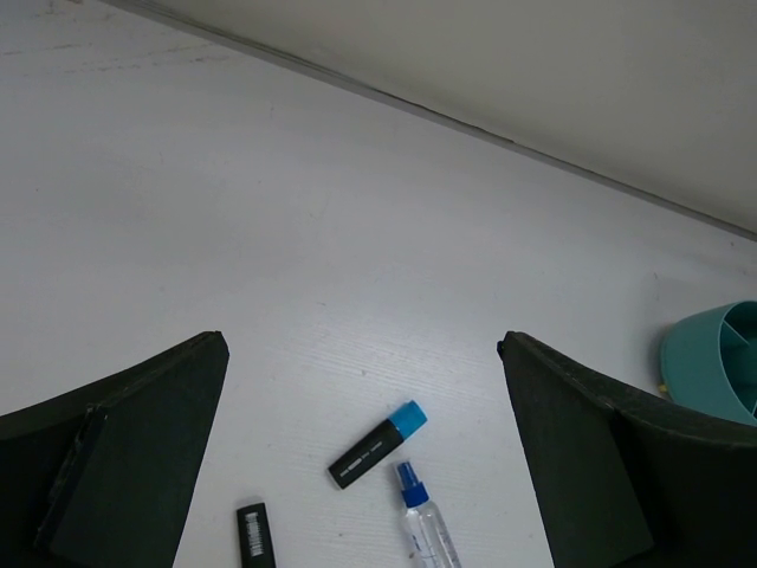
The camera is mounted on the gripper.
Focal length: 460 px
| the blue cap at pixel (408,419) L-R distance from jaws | 1.3 inches right. |
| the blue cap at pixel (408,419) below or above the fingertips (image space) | Below. |
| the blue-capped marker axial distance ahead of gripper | 3.4 inches. |
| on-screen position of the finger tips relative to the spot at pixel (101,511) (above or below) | Above. |
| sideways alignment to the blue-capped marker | 0.4 inches right. |
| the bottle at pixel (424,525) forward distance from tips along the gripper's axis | 0.6 inches. |
